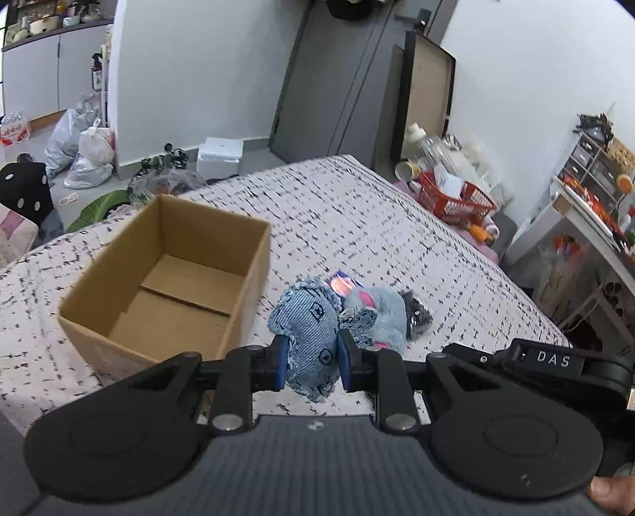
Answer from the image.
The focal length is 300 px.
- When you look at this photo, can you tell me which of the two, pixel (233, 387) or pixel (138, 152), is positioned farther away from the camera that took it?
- pixel (138, 152)
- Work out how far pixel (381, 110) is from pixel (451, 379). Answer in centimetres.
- 80.7cm
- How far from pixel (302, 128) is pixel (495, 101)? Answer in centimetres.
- 99.5cm
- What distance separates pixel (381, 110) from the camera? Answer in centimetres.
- 72.2cm
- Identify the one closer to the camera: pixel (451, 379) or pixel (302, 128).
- pixel (451, 379)
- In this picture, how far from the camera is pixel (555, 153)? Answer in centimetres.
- 69.1cm
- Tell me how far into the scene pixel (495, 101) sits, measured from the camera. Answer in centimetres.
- 78.3cm
